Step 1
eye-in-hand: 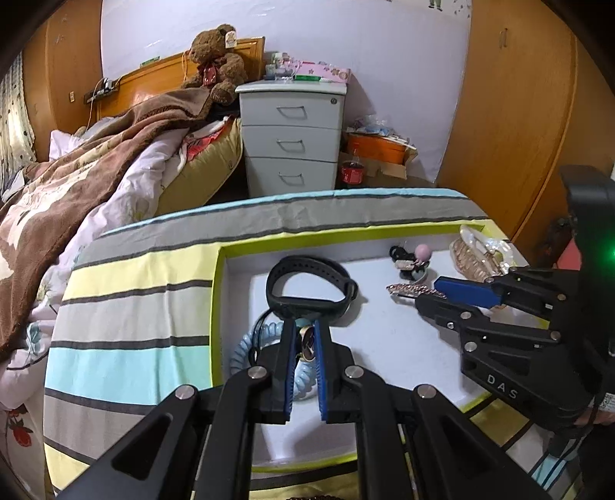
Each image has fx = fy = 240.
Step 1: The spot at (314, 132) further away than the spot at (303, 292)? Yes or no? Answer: yes
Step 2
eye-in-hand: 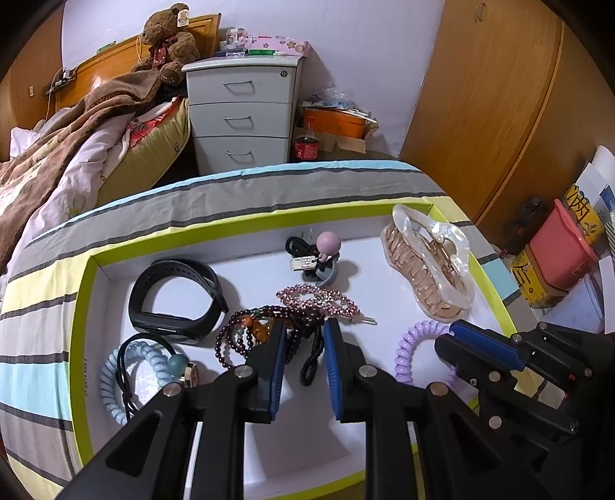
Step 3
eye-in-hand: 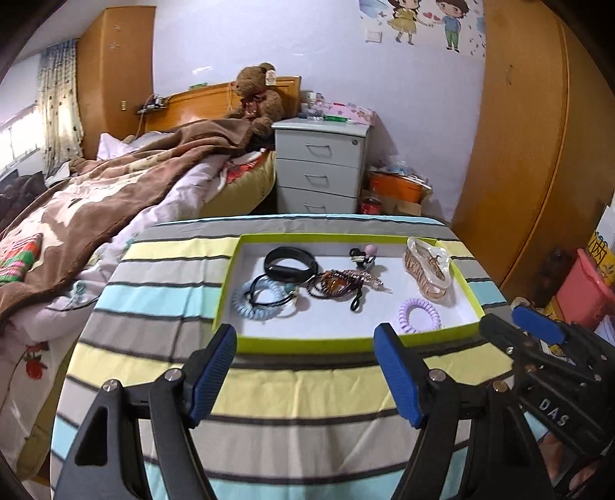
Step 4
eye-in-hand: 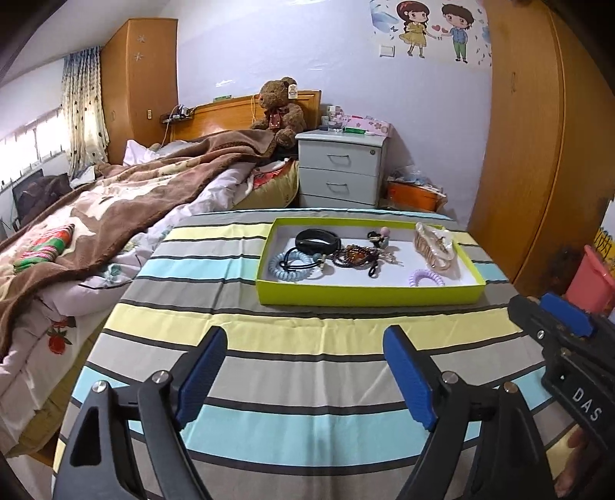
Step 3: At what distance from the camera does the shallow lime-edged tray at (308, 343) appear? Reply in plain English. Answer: About 18.6 centimetres from the camera.
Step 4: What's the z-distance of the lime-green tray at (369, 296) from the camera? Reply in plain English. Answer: 23.7 centimetres, roughly.
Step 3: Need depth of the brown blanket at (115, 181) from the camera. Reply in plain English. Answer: Somewhere near 77.2 centimetres.
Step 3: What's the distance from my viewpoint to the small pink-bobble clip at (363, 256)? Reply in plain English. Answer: Estimated at 28.6 centimetres.
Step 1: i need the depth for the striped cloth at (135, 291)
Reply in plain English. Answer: Depth: 17.2 centimetres.
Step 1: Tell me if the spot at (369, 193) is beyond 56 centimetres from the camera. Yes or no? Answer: no
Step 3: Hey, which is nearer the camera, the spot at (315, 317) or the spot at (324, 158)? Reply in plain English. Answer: Going with the spot at (315, 317).
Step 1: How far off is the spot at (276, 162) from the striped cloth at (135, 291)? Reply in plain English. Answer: Around 83.7 centimetres.
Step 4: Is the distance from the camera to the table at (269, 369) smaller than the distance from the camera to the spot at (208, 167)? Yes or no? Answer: yes
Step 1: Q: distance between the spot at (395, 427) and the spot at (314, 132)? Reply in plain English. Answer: Estimated: 89.4 centimetres.
